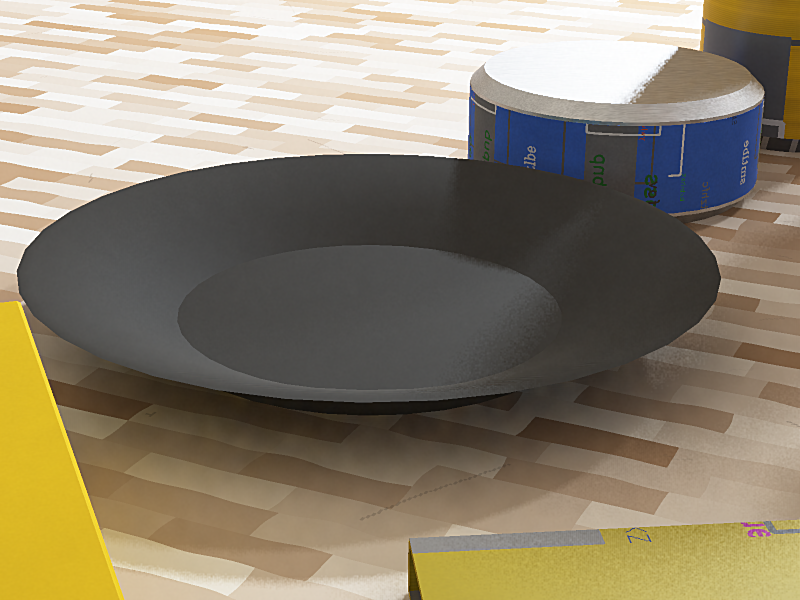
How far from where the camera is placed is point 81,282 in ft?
1.180

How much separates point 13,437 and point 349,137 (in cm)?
28.5

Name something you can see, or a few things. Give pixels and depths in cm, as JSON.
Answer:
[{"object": "plate", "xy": [368, 280], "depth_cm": 39.0}]

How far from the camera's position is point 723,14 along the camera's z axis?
0.504 meters

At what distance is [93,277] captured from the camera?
36.5cm

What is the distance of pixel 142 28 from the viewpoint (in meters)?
0.670

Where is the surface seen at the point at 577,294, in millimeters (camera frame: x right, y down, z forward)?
(42, -1, 376)

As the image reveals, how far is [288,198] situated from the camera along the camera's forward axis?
0.422m

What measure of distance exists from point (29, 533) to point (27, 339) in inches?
2.74

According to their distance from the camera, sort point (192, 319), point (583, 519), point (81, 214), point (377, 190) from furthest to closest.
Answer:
point (377, 190)
point (81, 214)
point (192, 319)
point (583, 519)

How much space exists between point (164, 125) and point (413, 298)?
0.600 ft

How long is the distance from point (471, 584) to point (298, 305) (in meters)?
0.137

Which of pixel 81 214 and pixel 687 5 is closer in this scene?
pixel 81 214

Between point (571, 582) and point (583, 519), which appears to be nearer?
point (571, 582)

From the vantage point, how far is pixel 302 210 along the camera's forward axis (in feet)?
1.376

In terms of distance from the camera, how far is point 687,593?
0.247 metres

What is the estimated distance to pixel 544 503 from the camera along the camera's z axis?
0.970ft

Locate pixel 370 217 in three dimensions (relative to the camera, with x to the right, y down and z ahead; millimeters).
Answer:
(-8, -22, 420)
